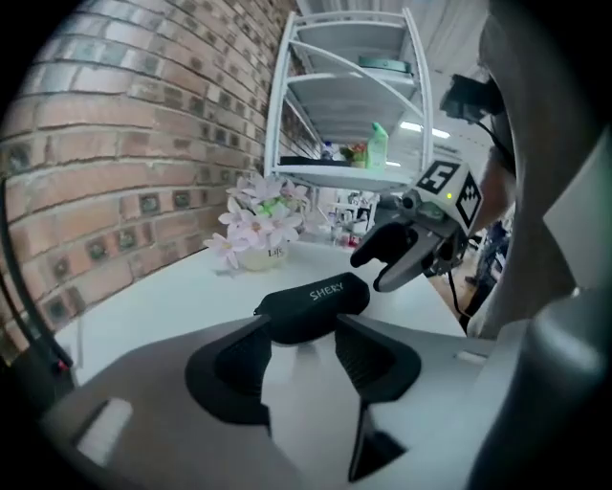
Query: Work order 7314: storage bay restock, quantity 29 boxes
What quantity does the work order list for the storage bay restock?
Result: 29 boxes
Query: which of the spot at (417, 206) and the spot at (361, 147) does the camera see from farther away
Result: For the spot at (417, 206) versus the spot at (361, 147), the deeper object is the spot at (361, 147).
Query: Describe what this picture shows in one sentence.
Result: A fisheye view from a gripper shows a dark case on a white table beside a pot of pale pink flowers, with a second gripper, a brick wall and a white shelf unit around it.
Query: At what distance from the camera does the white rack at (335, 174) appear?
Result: The estimated depth of the white rack at (335, 174) from the camera is 47.8 cm.
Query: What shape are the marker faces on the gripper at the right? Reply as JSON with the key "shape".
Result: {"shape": "square"}
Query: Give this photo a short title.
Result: Two grippers at a white table
